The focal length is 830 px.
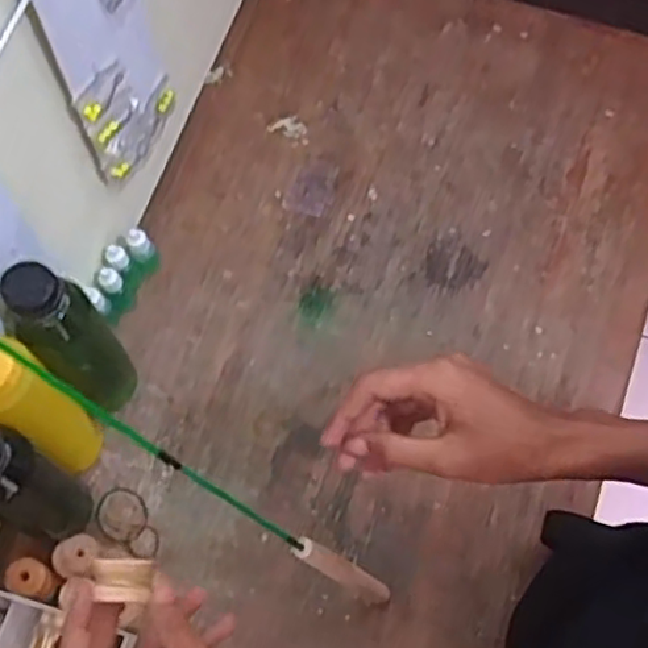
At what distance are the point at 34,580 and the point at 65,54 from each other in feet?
1.31

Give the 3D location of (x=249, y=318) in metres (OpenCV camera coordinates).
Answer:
(-0.070, -0.002, 0.811)

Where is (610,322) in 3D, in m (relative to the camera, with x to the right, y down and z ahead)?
(0.275, 0.001, 0.796)

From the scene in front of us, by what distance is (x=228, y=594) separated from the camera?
693 millimetres

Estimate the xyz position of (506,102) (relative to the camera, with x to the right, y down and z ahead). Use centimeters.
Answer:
(18.9, -22.1, 90.1)

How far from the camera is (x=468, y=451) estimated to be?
465mm

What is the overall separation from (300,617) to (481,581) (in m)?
0.16

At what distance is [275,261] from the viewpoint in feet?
2.71

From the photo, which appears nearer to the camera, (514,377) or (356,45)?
(514,377)

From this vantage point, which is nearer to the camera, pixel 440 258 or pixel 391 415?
pixel 391 415

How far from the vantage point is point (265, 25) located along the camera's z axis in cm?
95.3

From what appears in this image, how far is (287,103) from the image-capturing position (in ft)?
2.95

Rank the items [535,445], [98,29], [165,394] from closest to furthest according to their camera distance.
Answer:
[535,445] < [98,29] < [165,394]

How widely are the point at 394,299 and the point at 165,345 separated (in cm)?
22.3

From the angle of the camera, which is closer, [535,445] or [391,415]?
[535,445]

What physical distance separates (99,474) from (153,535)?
0.253ft

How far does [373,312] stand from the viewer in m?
0.80

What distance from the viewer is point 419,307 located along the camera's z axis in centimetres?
80.5

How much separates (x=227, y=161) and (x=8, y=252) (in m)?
0.29

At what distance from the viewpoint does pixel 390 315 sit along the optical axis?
2.630 feet

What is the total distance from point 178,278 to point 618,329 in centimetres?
42.3

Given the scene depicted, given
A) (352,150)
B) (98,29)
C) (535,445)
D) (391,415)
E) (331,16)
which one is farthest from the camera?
(331,16)

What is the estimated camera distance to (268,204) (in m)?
0.85
